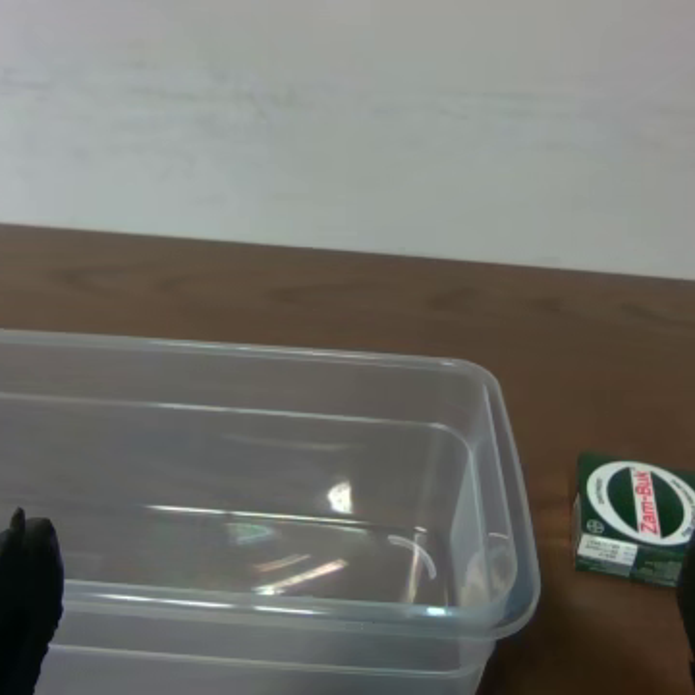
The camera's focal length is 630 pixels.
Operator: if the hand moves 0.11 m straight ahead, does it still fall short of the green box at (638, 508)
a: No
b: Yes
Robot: b
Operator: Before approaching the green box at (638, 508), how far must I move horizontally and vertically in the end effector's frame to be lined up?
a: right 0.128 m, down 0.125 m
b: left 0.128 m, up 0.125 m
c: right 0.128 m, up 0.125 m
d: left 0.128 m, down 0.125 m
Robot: a
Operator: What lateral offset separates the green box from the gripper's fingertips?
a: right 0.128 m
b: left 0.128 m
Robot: a
